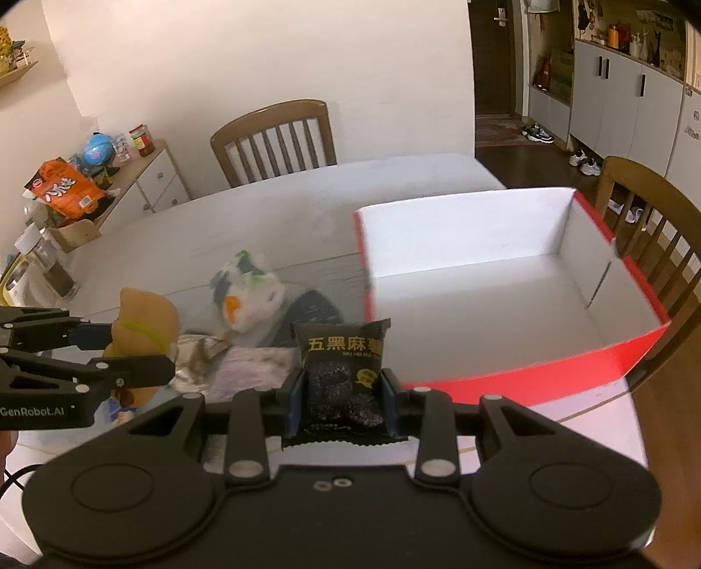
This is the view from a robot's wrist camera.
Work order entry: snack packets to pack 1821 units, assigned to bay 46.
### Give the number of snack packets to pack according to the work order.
The work order lists 1821 units to pack.

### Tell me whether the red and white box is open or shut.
The box is open.

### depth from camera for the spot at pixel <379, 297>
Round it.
0.39 metres.

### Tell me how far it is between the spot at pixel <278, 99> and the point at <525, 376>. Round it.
1.23 metres.

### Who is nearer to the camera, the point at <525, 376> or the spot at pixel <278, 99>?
The point at <525, 376>.

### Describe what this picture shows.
A black gripper holds a dark snack packet over a table with several packaged items and a red and white box, in a room with wooden chairs and white cabinets.

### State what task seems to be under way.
The gripper appears to be moving packaged items from the table into the box.

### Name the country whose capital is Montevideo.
Montevideo is the capital of Uruguay.

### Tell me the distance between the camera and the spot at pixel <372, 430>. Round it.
0.11 metres.

